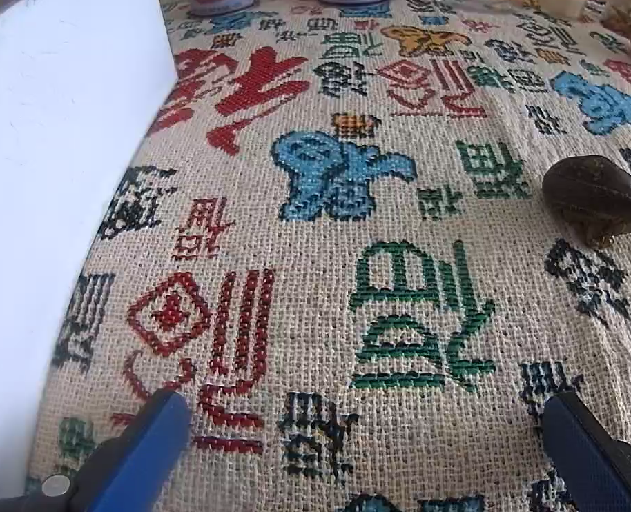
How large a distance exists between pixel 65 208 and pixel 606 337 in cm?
19.7

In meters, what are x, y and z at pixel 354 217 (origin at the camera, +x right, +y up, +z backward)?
(0.014, 0.014, -0.157)

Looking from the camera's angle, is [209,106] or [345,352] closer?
[345,352]

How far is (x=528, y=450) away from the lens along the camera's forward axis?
0.097 m

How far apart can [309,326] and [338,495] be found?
0.051 metres

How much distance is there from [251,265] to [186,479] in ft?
0.243

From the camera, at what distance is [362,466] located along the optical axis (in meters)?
0.101

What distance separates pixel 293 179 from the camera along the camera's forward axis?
17.2 centimetres

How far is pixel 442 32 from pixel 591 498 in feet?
0.951

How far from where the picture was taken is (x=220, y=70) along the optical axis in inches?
9.68

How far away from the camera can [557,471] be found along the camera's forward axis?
0.091 meters

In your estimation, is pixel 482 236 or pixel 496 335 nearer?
pixel 496 335

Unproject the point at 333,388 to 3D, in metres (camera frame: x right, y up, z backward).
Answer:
(0.005, -0.037, -0.116)

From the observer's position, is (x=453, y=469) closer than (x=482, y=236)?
Yes

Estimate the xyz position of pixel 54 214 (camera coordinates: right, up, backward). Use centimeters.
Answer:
(-9.7, 1.6, -13.5)

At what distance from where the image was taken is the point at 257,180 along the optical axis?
6.83 inches

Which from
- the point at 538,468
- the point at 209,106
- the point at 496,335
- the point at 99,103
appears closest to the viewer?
the point at 538,468

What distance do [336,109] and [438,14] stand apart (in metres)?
0.169

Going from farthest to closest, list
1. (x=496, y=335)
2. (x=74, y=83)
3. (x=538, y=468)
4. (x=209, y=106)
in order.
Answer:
(x=209, y=106), (x=74, y=83), (x=496, y=335), (x=538, y=468)

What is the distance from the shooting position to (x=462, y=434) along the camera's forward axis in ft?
0.335

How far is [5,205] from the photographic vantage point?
10.9 centimetres

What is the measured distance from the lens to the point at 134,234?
163 millimetres

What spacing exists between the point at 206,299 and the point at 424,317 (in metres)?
0.071
